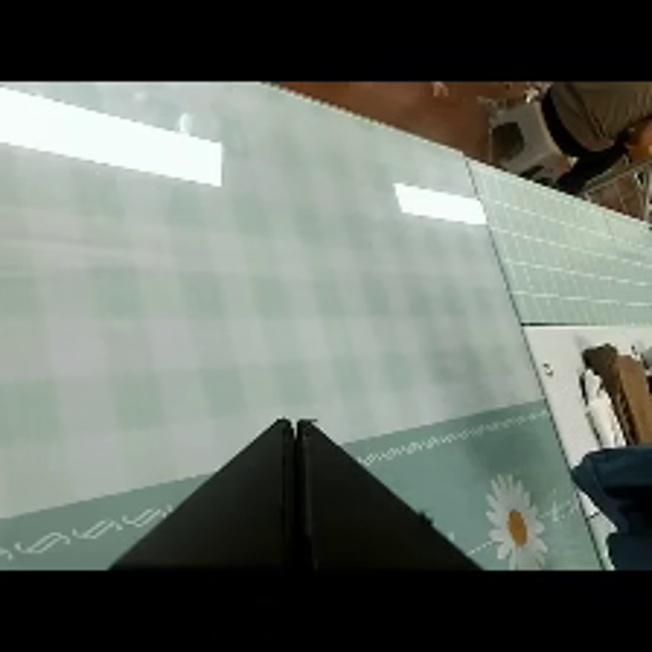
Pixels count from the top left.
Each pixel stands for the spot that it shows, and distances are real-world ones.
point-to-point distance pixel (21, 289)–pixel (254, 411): 0.196 meters
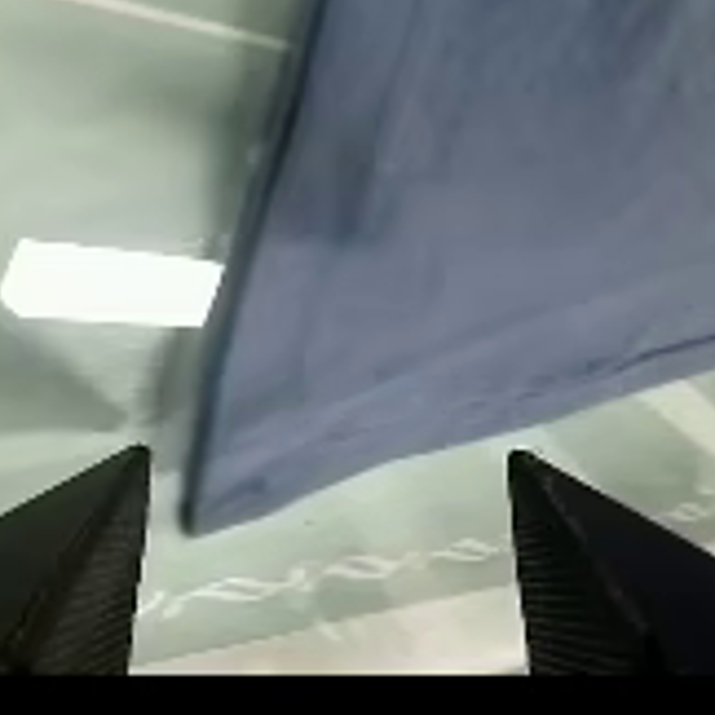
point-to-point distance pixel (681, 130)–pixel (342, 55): 0.085 meters
